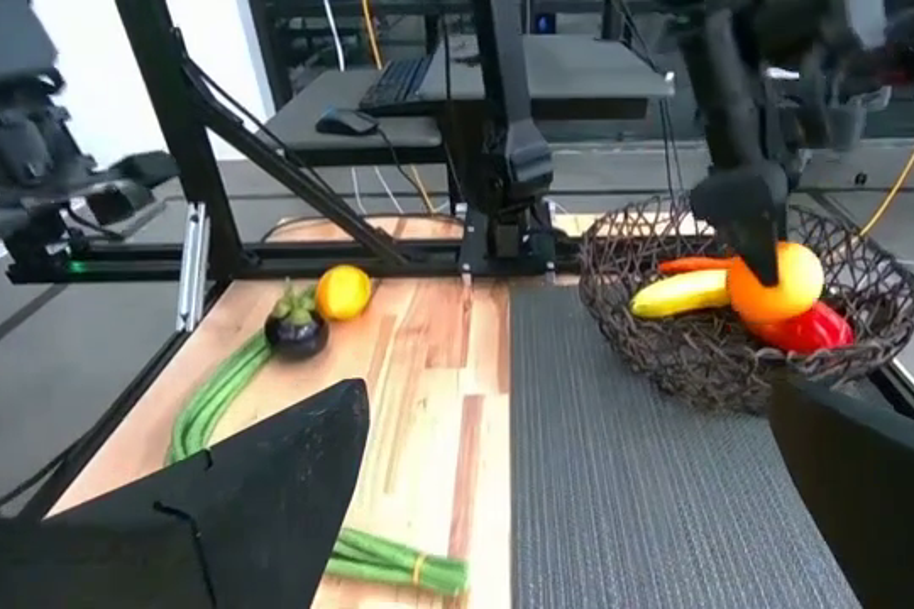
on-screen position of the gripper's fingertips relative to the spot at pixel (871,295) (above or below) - below
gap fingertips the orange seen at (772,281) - 41.4 centimetres
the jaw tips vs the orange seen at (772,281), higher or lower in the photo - lower
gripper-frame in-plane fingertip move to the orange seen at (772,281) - 20.1 centimetres right; 9.1 centimetres down
